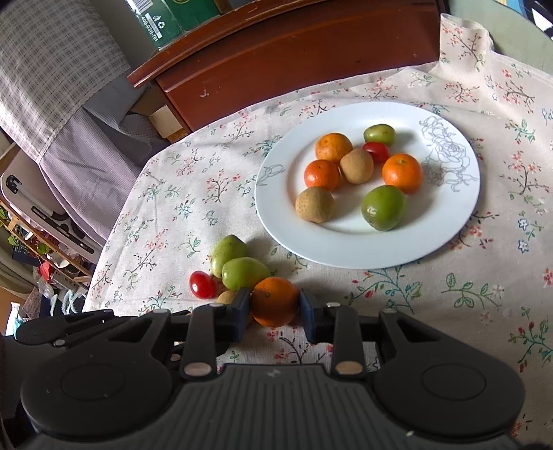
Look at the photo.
Along the camera's viewing axis, the brown wooden headboard @ (294, 59) is 29 cm out.
The surface at (430, 397) lies at roughly 4 cm from the camera.
The real-world distance between the flowered tablecloth @ (449, 294) and the red tomato @ (201, 285) is approximately 18 cm.
